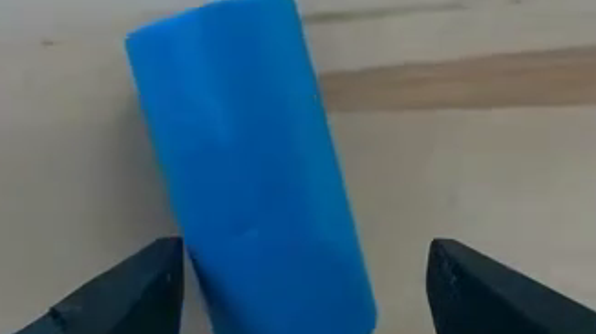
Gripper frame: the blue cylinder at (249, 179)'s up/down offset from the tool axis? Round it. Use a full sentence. In the gripper frame, the vertical correction needed to align with the blue cylinder at (249, 179) is 2 cm up.
